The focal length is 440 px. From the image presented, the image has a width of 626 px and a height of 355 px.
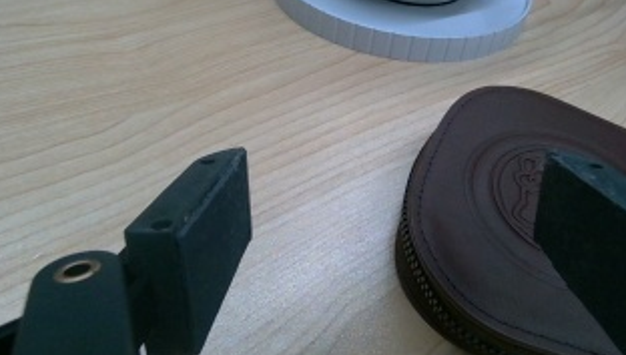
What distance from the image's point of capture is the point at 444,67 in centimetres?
22.7

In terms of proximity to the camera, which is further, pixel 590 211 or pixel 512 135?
pixel 512 135

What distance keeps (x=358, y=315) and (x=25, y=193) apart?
0.12m

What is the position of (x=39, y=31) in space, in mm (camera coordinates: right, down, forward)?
(-134, -72, 222)

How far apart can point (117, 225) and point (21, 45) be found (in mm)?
122

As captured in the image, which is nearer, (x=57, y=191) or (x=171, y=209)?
(x=171, y=209)

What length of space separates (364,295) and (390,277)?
0.037ft

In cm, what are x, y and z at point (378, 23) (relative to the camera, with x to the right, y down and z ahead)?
(3.5, -8.2, 22.5)

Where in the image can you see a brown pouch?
(528, 213)

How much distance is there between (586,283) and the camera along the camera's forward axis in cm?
7.9

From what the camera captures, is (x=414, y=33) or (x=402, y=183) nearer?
(x=402, y=183)

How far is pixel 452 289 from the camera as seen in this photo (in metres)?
0.12

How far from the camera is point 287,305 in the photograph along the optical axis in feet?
0.45

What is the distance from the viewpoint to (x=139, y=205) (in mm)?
159

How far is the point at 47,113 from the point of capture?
0.18 meters

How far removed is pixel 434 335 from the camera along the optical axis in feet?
0.44

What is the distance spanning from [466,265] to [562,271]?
3.6 cm

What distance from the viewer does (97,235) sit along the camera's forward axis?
0.15 metres
